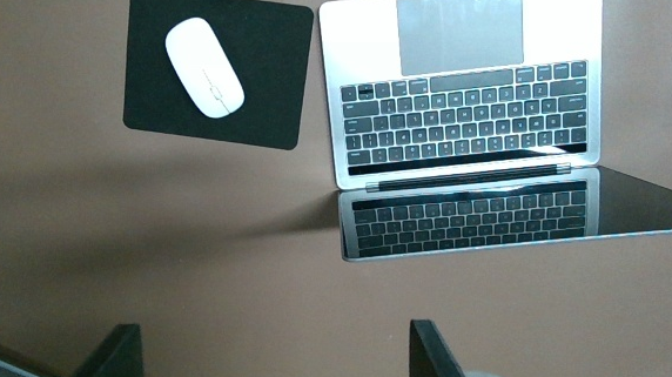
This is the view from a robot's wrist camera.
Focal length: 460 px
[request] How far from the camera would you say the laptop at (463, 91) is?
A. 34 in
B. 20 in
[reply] B. 20 in
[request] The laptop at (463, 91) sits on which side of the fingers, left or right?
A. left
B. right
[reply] B. right
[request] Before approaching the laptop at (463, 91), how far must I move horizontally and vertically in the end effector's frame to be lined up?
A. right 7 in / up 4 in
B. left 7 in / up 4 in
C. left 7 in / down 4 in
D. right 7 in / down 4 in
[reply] A. right 7 in / up 4 in
